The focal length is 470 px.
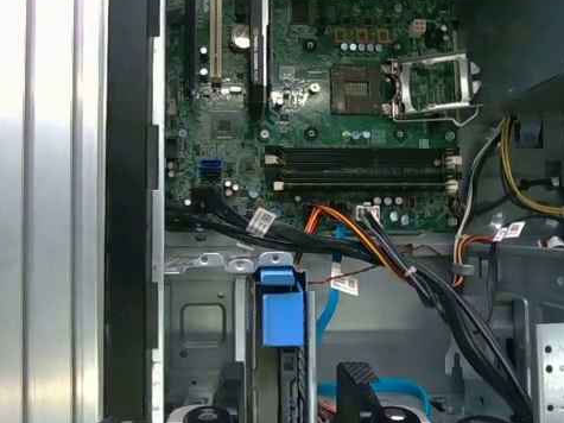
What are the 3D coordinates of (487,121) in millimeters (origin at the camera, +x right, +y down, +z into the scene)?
(176, -77, 407)

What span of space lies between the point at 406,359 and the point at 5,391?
33.4cm

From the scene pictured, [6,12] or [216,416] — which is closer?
[216,416]

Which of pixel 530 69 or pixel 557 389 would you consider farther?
pixel 530 69

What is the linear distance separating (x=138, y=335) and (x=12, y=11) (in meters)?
0.330

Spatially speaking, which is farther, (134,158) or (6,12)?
(6,12)

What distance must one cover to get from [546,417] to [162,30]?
0.279 meters

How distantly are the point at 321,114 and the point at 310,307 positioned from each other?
192mm

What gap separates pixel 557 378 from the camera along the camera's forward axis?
9.85 inches

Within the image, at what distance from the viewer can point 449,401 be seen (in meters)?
0.405

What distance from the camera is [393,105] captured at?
0.394 meters

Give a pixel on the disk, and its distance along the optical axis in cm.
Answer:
(279, 316), 24.0 cm

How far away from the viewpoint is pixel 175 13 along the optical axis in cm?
37.8

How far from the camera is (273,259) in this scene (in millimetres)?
243

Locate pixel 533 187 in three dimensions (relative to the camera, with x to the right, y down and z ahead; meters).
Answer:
(0.220, -0.021, 0.418)

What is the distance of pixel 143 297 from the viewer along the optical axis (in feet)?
0.716

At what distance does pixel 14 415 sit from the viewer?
372 mm

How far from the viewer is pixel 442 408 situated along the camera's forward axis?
400 mm
